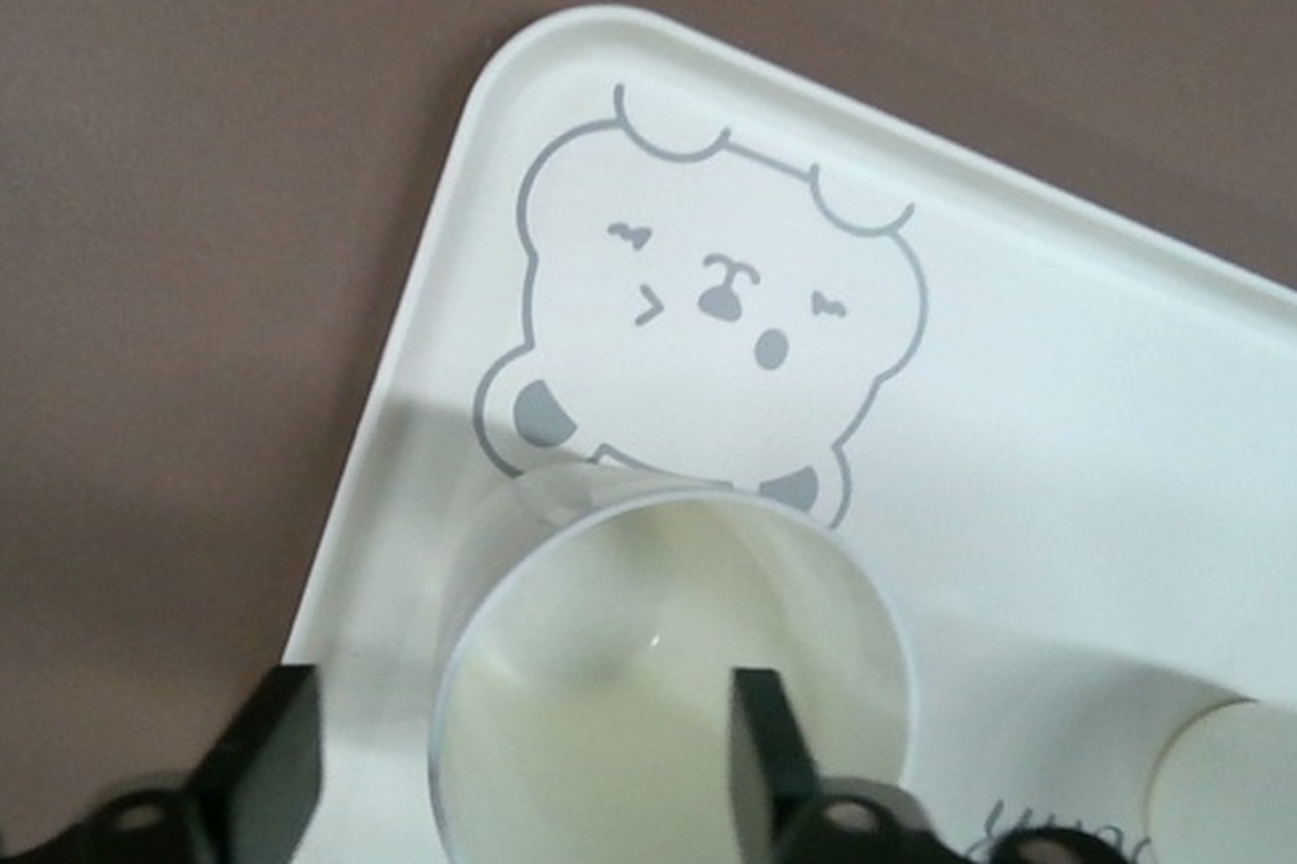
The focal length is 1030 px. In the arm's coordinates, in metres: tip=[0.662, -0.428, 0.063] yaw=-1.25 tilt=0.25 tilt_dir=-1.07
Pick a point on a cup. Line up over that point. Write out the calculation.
Cup: pixel (612, 594)
Spot straight below the gripper: (474, 638)
Error right in the picture ~ 0.032 m
Error up in the picture ~ 0.007 m
Picture right, in the arm's axes = (cos(yaw), sin(yaw)) = (cos(-1.25), sin(-1.25)) = (0.315, -0.949)
Picture up, in the arm's axes = (-sin(yaw), cos(yaw)) = (0.949, 0.315)
Move = error right * picture right + error up * picture up = 0.032 * (0.315, -0.949) + 0.007 * (0.949, 0.315) = (0.017, -0.028) m
Goal = tip + move = (0.662, -0.428) + (0.017, -0.028) = (0.679, -0.456) m
Length of the move = sqrt(0.017**2 + (-0.028)**2) = 0.033 m
Lined up to begin with (within 0.02 m)? 0.033 >= 0.02, so no
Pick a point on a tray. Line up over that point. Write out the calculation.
Tray: pixel (1125, 469)
Spot straight below the gripper: (474, 638)
Error right in the picture ~ 0.170 m
Error up in the picture ~ 0.027 m
Picture right, in the arm's axes = (cos(yaw), sin(yaw)) = (cos(-1.25), sin(-1.25)) = (0.315, -0.949)
Picture up, in the arm's axes = (-sin(yaw), cos(yaw)) = (0.949, 0.315)
Move = error right * picture right + error up * picture up = 0.170 * (0.315, -0.949) + 0.027 * (0.949, 0.315) = (0.079, -0.153) m
Goal = tip + move = (0.662, -0.428) + (0.079, -0.153) = (0.741, -0.581) m
Length of the move = sqrt(0.079**2 + (-0.153)**2) = 0.172 m
Lined up to begin with (within 0.02 m)? 0.172 >= 0.02, so no
